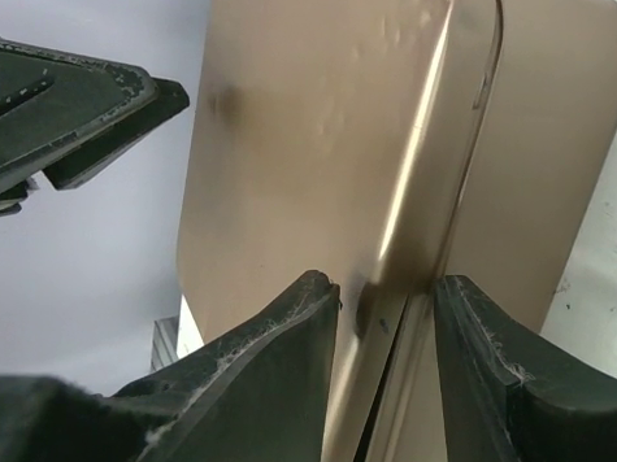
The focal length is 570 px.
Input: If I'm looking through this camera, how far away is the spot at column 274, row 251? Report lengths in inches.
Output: 7.5 inches.
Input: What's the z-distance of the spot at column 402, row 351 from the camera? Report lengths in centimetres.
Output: 14.8 centimetres.
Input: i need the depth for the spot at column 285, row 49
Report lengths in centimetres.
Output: 18.6 centimetres.
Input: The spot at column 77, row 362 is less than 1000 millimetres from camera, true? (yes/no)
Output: Yes.
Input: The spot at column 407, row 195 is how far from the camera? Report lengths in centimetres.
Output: 12.9 centimetres.
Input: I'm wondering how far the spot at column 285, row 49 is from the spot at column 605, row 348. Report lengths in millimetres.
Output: 138 millimetres.
